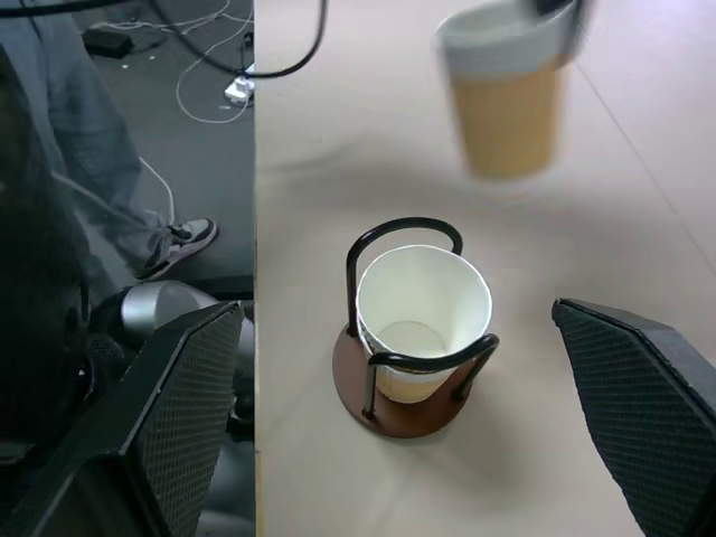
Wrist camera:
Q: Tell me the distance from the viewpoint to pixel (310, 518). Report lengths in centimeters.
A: 28.3
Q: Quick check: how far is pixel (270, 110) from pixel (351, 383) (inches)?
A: 13.1
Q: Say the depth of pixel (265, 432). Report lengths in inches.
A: 12.3
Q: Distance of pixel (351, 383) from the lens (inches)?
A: 12.7
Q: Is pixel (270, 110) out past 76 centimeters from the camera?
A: no
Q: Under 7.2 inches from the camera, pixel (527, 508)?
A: no
